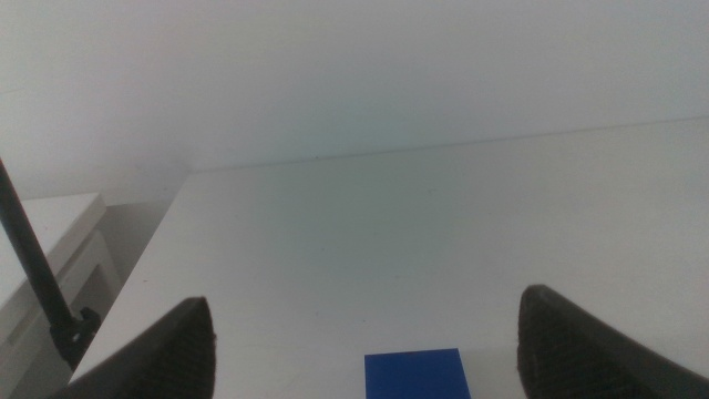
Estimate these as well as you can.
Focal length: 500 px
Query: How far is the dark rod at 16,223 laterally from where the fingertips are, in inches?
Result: Left 11.6 in
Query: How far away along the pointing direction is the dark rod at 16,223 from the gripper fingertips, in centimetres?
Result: Approx. 29.6 cm
